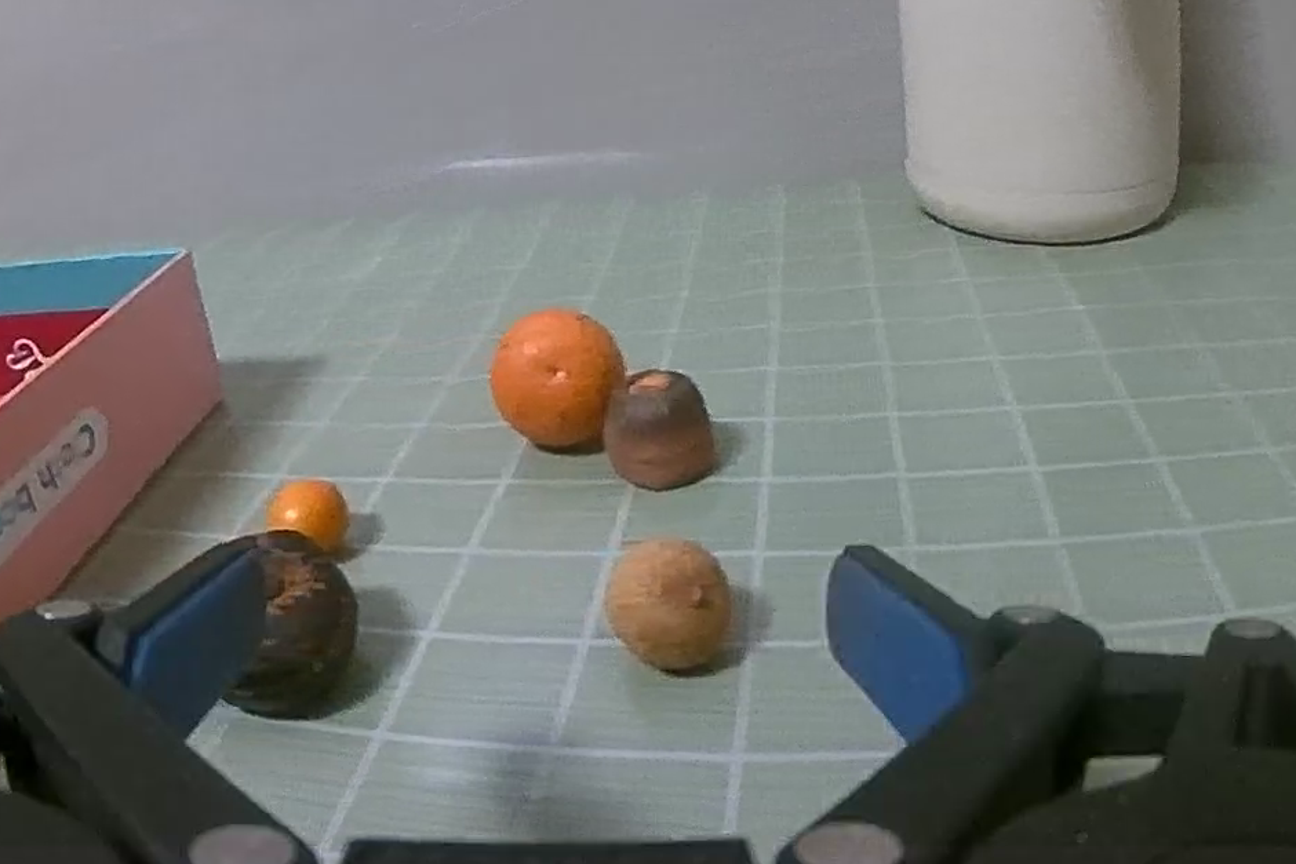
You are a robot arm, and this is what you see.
I need the width of the tan round fruit at (670,608).
1: 0.047 metres 2: 0.014 metres 3: 0.026 metres
3
Which of the dark fruit at (302,657) or the small orange at (556,371) is the shorter distance from the camera?
1: the small orange 2: the dark fruit
2
